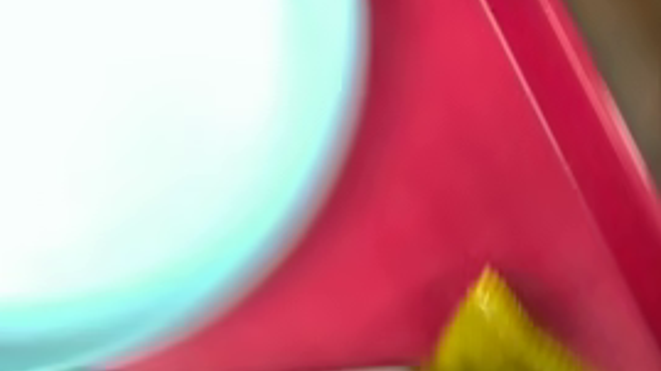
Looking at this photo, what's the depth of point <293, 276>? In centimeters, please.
~22.3 centimeters.
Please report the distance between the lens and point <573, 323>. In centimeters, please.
~22.0 centimeters.
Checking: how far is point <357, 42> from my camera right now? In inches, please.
~8.9 inches.
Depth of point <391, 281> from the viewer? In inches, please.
~8.7 inches.
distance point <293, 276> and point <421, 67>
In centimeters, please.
~6.9 centimeters.
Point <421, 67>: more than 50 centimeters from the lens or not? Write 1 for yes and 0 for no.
0
